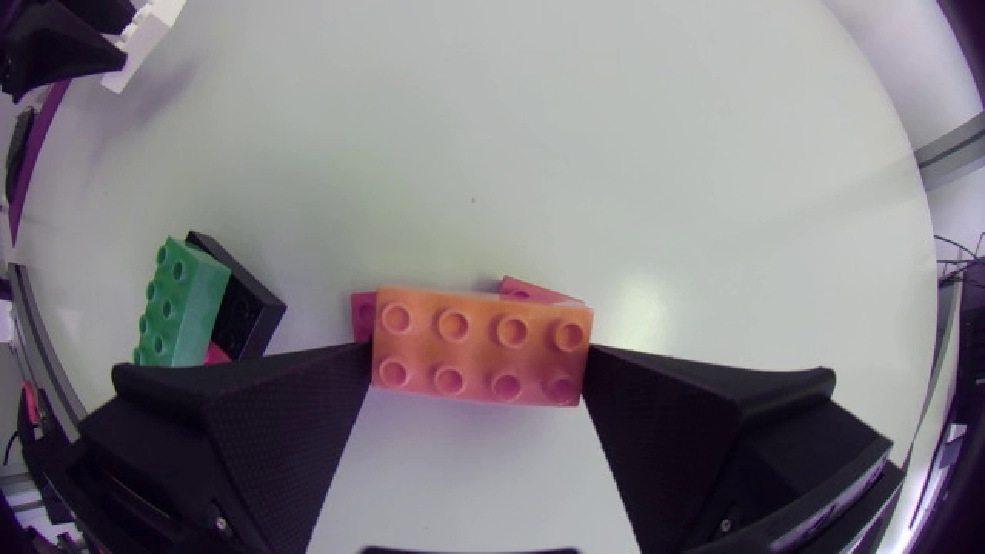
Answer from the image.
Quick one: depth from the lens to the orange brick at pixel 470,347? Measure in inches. Roughly 3.9 inches from the viewpoint.
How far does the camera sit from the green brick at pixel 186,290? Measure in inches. I'd say 3.8 inches.
